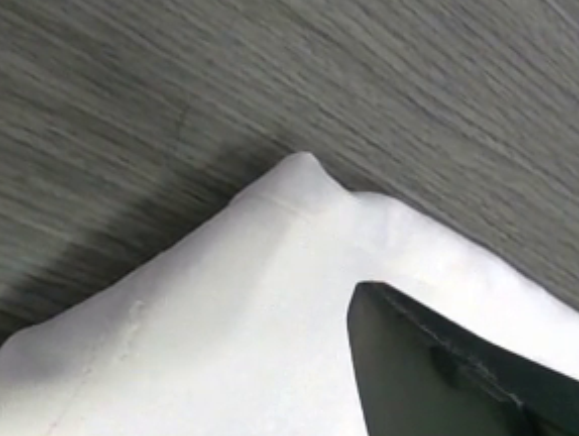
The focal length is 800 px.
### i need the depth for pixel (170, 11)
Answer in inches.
About 6 inches from the camera.

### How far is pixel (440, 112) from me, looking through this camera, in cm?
I'd estimate 22 centimetres.

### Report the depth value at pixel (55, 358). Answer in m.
Its depth is about 0.17 metres.

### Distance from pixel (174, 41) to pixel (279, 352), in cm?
Roughly 9 centimetres in a straight line.

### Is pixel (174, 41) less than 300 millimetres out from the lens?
yes

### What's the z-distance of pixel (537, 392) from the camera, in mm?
Close to 96 millimetres.

